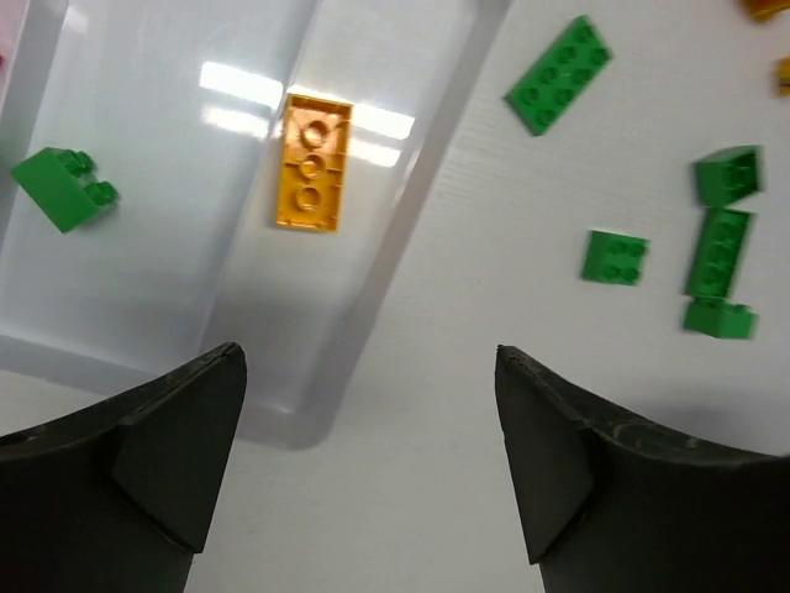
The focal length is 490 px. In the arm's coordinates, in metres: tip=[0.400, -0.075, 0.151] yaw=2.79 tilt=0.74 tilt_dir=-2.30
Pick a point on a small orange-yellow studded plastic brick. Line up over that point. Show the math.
Small orange-yellow studded plastic brick: pixel (316, 130)
Going straight down, the gripper lands at: (302, 283)
Gap right in the image ≈ 0.007 m
Gap up in the image ≈ 0.082 m
Image right, in the arm's axes = (cos(yaw), sin(yaw)) = (cos(2.79), sin(2.79)) = (-0.939, 0.344)
Image up, in the arm's axes = (-sin(yaw), cos(yaw)) = (-0.344, -0.939)
Move = gap right * image right + gap up * image up = 0.007 * (-0.939, 0.344) + 0.082 * (-0.344, -0.939) = (-0.035, -0.075) m
Goal = tip + move = (0.400, -0.075) + (-0.035, -0.075) = (0.365, -0.150) m
Length of the move = sqrt((-0.035)^2 + (-0.075)^2) = 0.083 m
Already lined up (within 0.02 m)? 0.083 >= 0.02, so no
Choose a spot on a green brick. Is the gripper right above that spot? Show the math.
Green brick: pixel (580, 54)
Going straight down, the gripper lands at: (302, 283)
Gap right in the image ≈ 0.165 m
Gap up in the image ≈ 0.130 m
Image right, in the arm's axes = (cos(yaw), sin(yaw)) = (cos(2.79), sin(2.79)) = (-0.939, 0.344)
Image up, in the arm's axes = (-sin(yaw), cos(yaw)) = (-0.344, -0.939)
Move = gap right * image right + gap up * image up = 0.165 * (-0.939, 0.344) + 0.130 * (-0.344, -0.939) = (-0.200, -0.065) m
Goal = tip + move = (0.400, -0.075) + (-0.200, -0.065) = (0.200, -0.140) m
Length of the move = sqrt((-0.200)^2 + (-0.065)^2) = 0.210 m
Lined up (within 0.02 m)? 0.210 >= 0.02, so no
